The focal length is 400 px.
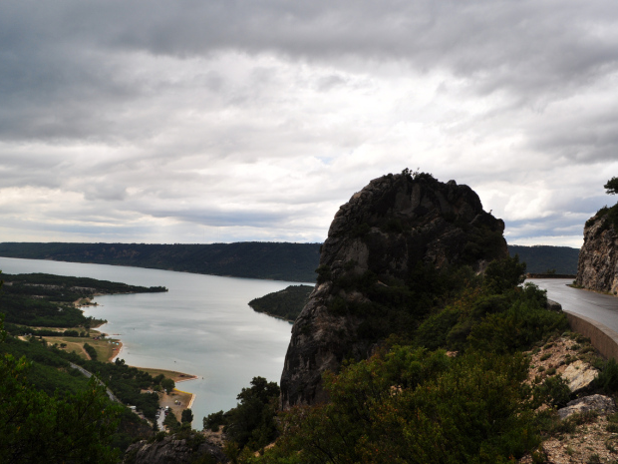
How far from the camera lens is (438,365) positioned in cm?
1218

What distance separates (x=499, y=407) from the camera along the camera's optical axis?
23.8 feet

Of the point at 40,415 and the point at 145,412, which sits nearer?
the point at 40,415

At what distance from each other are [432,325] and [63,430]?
25013mm

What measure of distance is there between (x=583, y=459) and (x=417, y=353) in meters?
6.05

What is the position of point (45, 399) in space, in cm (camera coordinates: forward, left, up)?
(909, 593, -378)

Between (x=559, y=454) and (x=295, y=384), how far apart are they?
114ft

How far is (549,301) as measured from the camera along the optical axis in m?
18.4

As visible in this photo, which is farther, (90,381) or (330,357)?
(330,357)

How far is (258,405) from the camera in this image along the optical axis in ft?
135

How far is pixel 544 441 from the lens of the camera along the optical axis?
7.81m

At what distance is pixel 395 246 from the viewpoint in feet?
160

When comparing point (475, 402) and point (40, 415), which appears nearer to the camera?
point (475, 402)

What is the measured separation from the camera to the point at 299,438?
1278 centimetres

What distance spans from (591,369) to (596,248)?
28589mm

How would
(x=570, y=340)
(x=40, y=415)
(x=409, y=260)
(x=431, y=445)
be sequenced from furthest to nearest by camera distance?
(x=409, y=260) → (x=570, y=340) → (x=40, y=415) → (x=431, y=445)

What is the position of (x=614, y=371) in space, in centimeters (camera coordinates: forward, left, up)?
(902, -713, -326)

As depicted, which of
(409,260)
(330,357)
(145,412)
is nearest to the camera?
(330,357)

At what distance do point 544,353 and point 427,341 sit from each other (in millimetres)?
14370

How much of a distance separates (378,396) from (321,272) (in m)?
34.0

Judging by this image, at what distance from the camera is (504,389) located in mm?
7337

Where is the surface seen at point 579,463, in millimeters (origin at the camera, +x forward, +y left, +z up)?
(6863, -4796, -4096)

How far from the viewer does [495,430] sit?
7288 millimetres
